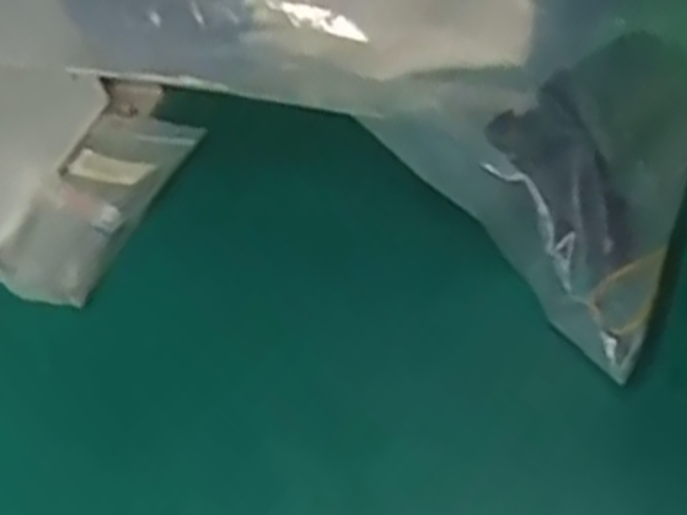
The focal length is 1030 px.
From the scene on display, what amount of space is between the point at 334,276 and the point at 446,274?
52 millimetres

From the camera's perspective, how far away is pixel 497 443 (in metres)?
0.42

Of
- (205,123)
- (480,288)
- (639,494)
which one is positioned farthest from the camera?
(205,123)

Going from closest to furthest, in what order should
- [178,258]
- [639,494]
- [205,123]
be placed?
[639,494], [178,258], [205,123]

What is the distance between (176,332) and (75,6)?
0.20 m

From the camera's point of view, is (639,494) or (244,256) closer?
(639,494)

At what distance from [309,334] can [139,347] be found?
79mm

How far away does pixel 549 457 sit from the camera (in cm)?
40.8

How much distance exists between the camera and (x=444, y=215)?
47.4cm

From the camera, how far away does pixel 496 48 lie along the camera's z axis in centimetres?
60.0

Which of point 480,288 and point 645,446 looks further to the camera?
point 480,288

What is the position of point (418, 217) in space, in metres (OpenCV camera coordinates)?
(0.035, -0.019, 0.478)

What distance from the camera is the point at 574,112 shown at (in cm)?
38.1

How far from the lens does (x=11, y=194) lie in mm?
550

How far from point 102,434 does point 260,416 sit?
6.9 cm

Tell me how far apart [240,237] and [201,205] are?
37 mm

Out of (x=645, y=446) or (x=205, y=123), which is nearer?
(x=645, y=446)

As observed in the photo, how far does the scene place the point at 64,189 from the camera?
1.805 ft

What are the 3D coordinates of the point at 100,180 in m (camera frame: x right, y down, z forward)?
(-0.128, -0.041, 0.544)

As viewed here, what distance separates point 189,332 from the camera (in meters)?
0.47

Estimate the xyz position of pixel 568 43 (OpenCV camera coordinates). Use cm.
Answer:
(12.5, -11.9, 56.8)

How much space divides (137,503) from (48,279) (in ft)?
0.45

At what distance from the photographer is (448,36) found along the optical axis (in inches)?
24.25
